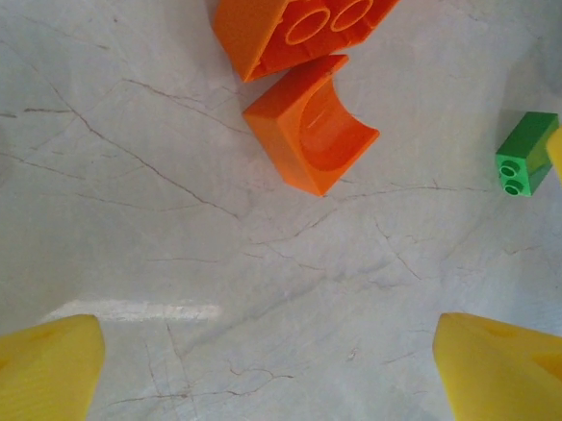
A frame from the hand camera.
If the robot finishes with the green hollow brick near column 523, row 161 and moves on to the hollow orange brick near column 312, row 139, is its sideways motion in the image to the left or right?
left
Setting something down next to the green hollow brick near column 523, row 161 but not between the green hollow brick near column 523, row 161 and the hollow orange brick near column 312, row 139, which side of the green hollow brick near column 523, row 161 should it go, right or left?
right
